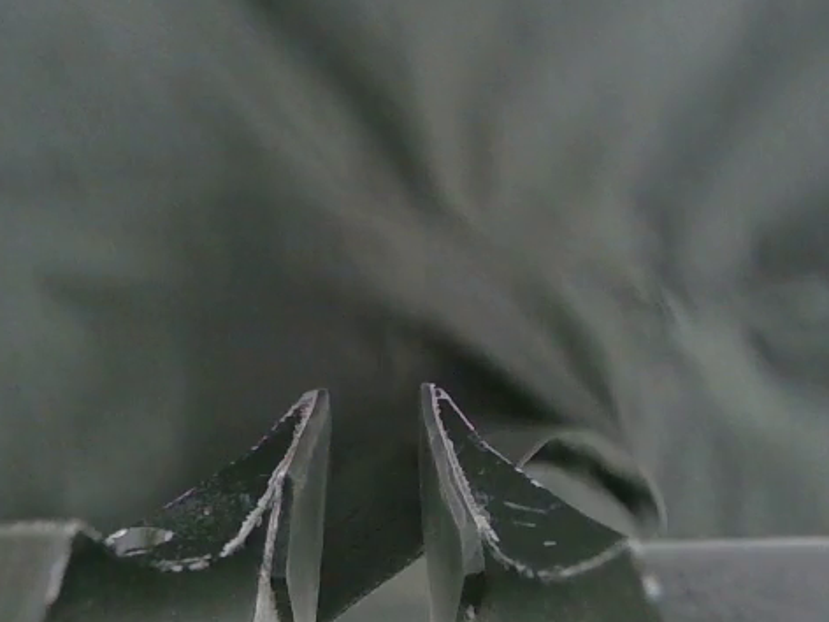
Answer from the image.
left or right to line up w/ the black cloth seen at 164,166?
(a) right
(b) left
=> b
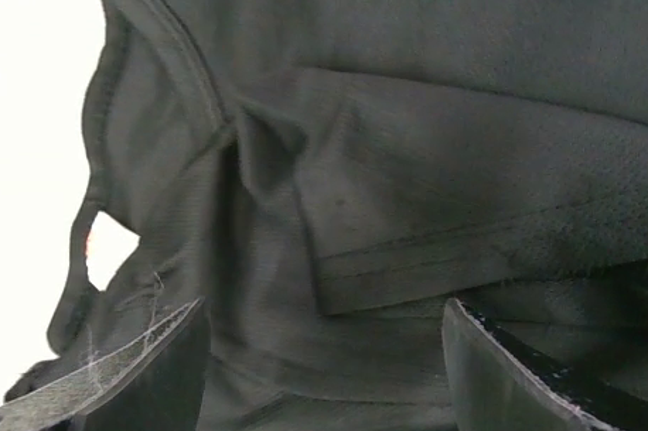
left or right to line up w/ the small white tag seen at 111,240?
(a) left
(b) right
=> a
